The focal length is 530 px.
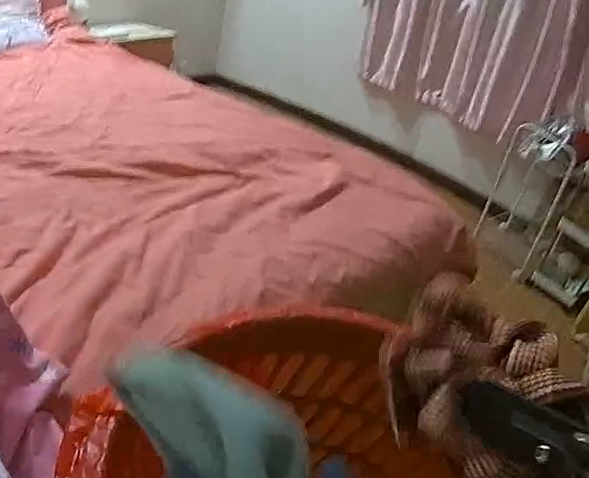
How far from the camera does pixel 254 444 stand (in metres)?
0.10

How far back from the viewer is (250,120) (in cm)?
138.8

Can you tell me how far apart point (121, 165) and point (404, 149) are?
5.943 feet

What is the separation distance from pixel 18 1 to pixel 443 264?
74.69 inches

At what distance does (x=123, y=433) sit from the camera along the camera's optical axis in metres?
0.25

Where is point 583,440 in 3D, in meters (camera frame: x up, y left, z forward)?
(-0.053, -0.084, 0.126)

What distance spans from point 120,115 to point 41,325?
0.81 m

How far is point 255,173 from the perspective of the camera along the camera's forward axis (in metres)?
1.10

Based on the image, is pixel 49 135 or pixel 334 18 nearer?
pixel 49 135

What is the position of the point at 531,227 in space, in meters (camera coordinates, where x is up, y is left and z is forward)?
(0.087, -1.010, 2.110)

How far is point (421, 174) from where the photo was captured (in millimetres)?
2554

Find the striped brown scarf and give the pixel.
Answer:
(469, 349)

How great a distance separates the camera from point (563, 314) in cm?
181.0

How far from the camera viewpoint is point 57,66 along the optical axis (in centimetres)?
160.3

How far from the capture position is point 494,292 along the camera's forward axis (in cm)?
182.5

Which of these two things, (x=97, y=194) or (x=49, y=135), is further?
(x=49, y=135)

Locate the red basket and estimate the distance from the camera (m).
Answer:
(349, 349), 0.353 m

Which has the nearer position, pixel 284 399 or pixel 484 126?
pixel 284 399

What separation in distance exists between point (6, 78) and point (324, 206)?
1.18 metres
